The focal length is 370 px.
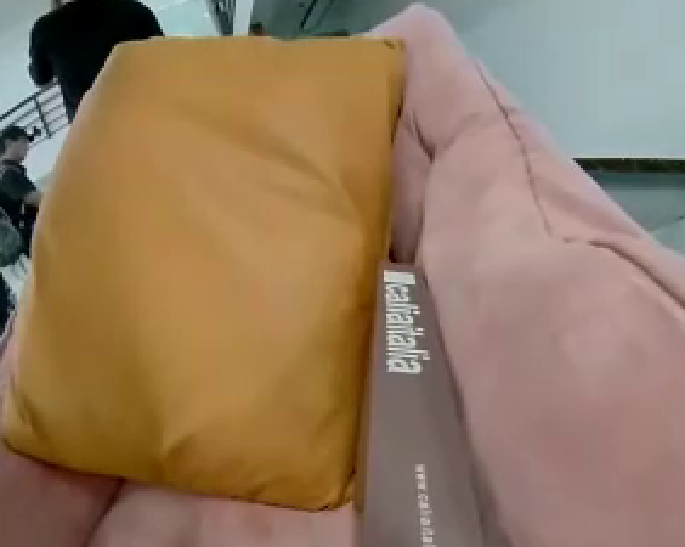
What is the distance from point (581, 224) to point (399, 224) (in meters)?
0.202

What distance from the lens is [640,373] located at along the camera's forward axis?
0.065 meters

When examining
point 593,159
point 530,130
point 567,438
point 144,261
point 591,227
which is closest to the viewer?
point 567,438

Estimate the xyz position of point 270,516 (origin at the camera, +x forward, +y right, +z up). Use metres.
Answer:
(0.264, -0.068, -0.201)

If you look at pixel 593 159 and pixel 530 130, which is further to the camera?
pixel 593 159

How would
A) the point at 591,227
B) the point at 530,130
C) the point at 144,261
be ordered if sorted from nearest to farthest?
the point at 591,227 < the point at 530,130 < the point at 144,261

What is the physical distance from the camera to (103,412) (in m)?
0.260

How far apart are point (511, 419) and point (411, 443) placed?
3.1 cm

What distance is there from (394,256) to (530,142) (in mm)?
158

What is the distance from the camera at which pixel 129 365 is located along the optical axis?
0.267 m

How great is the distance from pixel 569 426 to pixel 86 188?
39.0 cm

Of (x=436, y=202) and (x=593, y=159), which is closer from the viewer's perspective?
(x=436, y=202)

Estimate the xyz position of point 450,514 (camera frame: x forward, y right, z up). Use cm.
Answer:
(7.4, 2.6, -5.8)

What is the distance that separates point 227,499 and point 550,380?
30.7 cm

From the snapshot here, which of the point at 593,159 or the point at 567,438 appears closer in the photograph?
the point at 567,438

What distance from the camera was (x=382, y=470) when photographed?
86 millimetres

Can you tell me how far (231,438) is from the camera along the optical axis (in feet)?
0.857

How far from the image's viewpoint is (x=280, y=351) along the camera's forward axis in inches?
11.01

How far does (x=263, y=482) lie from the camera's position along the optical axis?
0.868 feet

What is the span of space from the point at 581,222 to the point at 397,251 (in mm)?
200

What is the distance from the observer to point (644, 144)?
1813 mm

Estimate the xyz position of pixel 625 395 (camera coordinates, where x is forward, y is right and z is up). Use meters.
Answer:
(0.065, 0.063, -0.023)

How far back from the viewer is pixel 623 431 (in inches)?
2.36
